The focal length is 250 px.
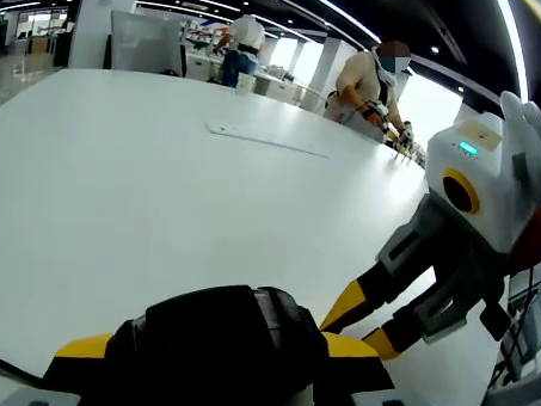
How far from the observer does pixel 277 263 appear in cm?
23.5

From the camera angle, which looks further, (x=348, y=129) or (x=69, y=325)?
(x=348, y=129)

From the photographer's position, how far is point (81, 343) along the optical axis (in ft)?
0.223

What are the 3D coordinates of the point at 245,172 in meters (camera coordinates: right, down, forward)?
(-0.036, -0.044, 0.364)

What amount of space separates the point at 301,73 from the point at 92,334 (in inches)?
257.75

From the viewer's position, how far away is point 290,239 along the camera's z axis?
0.900ft

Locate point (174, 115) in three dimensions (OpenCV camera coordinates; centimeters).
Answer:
(-18.8, -18.4, 47.2)

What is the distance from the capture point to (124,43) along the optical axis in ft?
2.454

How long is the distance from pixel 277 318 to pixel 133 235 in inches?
6.26

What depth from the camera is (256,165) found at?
0.400 metres

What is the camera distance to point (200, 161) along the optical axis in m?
0.340

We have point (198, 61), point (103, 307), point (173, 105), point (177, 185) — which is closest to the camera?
point (103, 307)

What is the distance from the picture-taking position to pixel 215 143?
1.361 ft

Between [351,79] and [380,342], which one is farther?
[351,79]

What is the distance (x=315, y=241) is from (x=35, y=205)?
301 millimetres

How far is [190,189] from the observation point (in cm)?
27.5

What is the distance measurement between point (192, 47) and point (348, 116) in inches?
162.13

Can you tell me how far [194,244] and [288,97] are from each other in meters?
3.550

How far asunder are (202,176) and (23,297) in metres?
0.245

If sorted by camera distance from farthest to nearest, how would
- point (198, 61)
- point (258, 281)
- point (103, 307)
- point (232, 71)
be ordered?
point (198, 61) > point (232, 71) > point (258, 281) > point (103, 307)

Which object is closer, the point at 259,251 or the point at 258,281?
the point at 258,281

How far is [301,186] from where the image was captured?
0.404 m

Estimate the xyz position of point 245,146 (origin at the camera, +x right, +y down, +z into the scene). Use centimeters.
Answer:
(-4.4, -10.4, 45.6)
